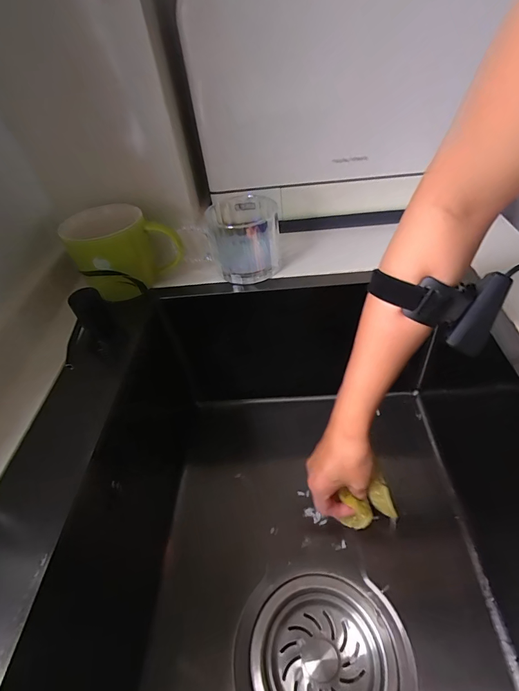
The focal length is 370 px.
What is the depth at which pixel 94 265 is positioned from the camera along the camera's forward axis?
41.3cm

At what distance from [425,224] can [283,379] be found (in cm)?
35.0

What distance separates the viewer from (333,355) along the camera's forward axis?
22.55 inches

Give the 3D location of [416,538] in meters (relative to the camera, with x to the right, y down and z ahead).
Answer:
(0.287, 0.351, 0.667)

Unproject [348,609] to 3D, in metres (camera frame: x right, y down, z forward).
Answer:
(0.096, 0.285, 0.395)

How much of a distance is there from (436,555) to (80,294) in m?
0.706

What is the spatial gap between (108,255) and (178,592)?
471 millimetres

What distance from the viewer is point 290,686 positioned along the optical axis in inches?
14.34

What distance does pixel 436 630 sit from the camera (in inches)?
23.30

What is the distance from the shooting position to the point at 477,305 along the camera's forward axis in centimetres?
30.5

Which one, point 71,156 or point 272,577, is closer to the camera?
point 272,577

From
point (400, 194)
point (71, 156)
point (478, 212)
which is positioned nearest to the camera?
point (478, 212)

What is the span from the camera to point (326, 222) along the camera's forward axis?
1.792 ft

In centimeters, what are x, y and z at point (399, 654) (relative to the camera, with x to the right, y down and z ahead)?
(13.5, 29.8, 35.3)

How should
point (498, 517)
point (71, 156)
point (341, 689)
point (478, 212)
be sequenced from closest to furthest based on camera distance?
point (478, 212) → point (341, 689) → point (498, 517) → point (71, 156)

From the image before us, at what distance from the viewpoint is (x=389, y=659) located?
0.353 meters

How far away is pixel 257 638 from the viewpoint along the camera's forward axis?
375 millimetres

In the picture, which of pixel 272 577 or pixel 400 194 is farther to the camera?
pixel 400 194

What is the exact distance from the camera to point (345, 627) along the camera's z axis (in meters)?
0.394

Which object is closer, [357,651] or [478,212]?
[478,212]

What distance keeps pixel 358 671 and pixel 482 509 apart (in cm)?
24.0

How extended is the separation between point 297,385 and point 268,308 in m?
0.130

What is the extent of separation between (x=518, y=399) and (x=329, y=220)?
0.365 metres
